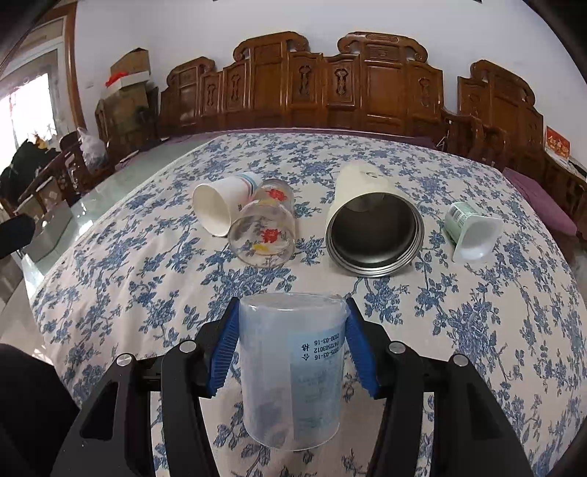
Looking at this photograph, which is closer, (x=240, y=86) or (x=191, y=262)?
(x=191, y=262)

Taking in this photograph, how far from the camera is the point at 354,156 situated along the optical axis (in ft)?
1.555

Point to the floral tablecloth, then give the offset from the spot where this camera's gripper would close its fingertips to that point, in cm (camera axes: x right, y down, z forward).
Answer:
[147, 294], offset (-16.5, 1.6, 8.5)

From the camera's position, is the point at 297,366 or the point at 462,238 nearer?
the point at 297,366

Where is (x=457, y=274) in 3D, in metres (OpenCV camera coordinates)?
(0.186, 0.031, 0.204)

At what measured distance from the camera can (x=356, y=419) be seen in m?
0.119

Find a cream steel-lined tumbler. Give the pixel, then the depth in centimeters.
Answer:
(371, 224), 21.9 centimeters

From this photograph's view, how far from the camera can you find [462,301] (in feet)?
0.584

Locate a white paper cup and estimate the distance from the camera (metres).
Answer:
(220, 206), 0.259 metres

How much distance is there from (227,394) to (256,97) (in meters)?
1.530

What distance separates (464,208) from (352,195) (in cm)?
16.8

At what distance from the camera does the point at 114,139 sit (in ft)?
3.930

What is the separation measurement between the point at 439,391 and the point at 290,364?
0.064m

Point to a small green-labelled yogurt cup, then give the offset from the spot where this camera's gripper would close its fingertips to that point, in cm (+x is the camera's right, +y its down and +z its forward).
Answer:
(471,231), offset (20.2, -5.4, 6.6)

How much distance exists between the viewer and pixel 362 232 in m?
0.223

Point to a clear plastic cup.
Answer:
[292,367]

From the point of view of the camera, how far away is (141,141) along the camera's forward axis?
53.87 inches

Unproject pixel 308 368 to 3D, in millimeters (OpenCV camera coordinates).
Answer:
(7, 53, 88)

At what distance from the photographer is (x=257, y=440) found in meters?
0.089

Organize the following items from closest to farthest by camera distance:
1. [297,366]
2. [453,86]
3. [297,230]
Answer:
1. [297,366]
2. [297,230]
3. [453,86]

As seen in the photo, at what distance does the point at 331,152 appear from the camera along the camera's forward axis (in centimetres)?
49.6

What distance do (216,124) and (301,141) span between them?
1146 millimetres
